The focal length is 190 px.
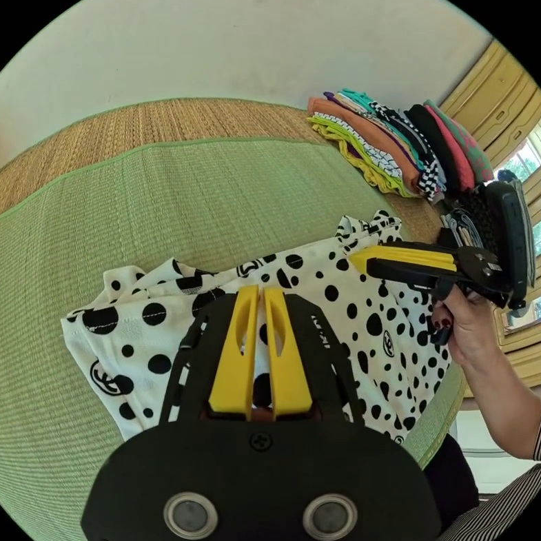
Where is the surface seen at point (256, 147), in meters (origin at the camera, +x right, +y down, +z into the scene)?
(-0.023, -0.227, 0.324)

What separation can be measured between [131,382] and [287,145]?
17.89 inches

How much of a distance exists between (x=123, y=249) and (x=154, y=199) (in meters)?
0.076

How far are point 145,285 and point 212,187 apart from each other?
16.0 centimetres

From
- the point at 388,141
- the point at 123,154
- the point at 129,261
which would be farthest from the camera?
the point at 388,141

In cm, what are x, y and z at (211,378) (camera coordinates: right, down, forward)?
(-2.2, 4.1, 6.5)

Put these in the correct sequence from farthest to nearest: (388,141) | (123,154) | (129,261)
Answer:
(388,141)
(123,154)
(129,261)

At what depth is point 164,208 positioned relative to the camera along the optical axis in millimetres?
209

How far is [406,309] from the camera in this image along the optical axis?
9.89 inches

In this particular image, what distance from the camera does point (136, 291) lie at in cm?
14.8

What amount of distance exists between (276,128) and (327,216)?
0.916ft

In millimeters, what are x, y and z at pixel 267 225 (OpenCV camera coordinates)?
(-4, -57, 246)

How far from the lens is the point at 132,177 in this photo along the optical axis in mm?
212

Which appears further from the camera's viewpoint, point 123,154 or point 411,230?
point 411,230

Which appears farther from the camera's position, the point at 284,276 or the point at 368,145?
the point at 368,145

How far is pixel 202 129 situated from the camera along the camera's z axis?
306 mm

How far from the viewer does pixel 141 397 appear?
4.44 inches

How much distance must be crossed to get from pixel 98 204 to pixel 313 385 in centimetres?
29.3

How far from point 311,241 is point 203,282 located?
6.03 inches

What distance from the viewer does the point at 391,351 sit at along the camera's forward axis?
21.1 cm

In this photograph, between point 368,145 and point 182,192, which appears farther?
point 368,145

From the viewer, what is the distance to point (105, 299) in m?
0.137

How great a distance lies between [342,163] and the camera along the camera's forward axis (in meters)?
0.408
